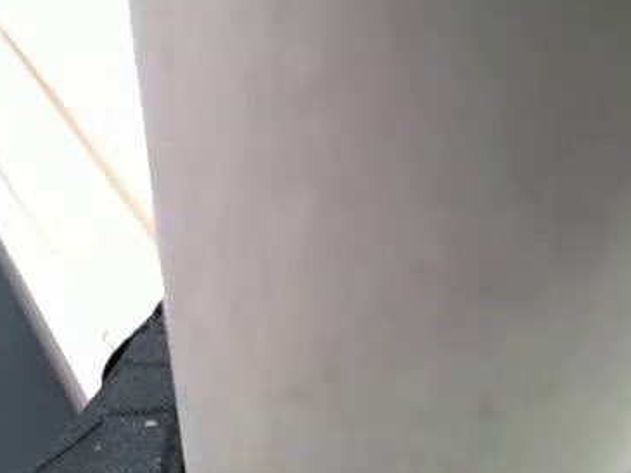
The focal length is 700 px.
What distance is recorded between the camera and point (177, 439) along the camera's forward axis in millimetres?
66

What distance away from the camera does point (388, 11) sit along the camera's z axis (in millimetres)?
47

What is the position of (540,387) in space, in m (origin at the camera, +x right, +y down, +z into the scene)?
(0.017, 0.012, 0.055)

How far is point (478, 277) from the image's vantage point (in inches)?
2.02

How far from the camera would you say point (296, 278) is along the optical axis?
53 mm

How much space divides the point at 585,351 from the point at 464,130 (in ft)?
0.065

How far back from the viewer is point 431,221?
50 millimetres

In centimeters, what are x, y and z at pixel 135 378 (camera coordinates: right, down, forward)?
(-1.9, 1.6, 7.6)

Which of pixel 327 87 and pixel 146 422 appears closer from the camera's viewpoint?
pixel 327 87

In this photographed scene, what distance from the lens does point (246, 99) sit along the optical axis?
1.99 inches

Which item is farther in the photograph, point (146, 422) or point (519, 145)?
point (146, 422)

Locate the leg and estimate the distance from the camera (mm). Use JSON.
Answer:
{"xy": [458, 178], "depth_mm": 49}

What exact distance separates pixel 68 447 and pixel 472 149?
49 mm

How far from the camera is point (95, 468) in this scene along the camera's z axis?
65mm

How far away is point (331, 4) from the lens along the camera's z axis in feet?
0.155
